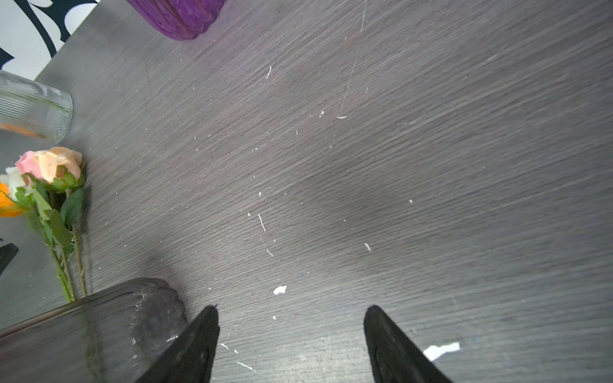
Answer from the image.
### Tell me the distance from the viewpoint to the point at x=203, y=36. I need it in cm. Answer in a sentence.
Measured from the camera, the point at x=203, y=36 is 25.8 cm away.

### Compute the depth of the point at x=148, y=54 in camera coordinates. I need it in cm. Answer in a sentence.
Along the camera's viewing axis, the point at x=148, y=54 is 30.0 cm out.

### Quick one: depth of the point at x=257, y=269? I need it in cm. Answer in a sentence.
From the lens, the point at x=257, y=269 is about 19.5 cm away.

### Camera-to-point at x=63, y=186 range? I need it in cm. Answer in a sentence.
The camera sees the point at x=63, y=186 at a depth of 30.9 cm.

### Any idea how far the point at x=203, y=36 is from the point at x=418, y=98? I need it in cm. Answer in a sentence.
A string stretched from the point at x=203, y=36 to the point at x=418, y=98 would measure 25.1 cm.

